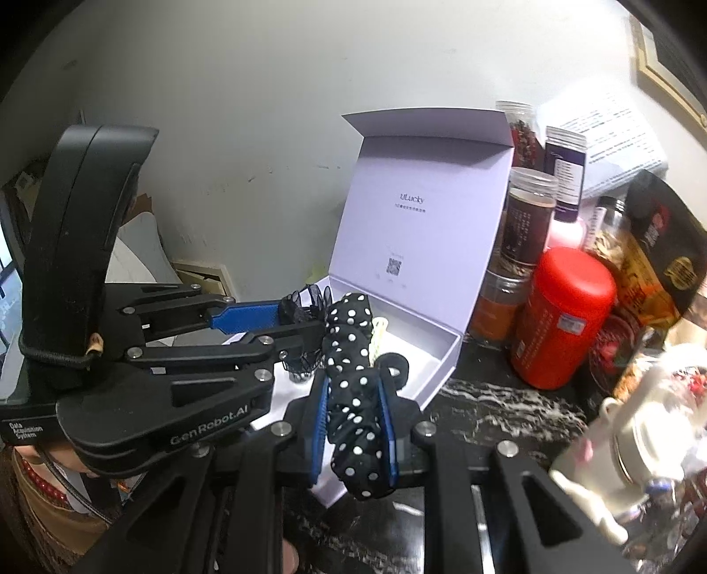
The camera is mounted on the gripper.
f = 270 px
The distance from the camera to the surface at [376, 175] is 0.347 metres.
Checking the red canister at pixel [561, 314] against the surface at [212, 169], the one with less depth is the red canister at pixel [561, 314].
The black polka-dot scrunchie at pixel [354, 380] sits 0.105 metres from the camera.
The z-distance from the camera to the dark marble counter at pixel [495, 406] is 0.270 metres.
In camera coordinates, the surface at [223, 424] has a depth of 0.080 metres.
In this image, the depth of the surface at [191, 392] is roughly 0.079 metres.
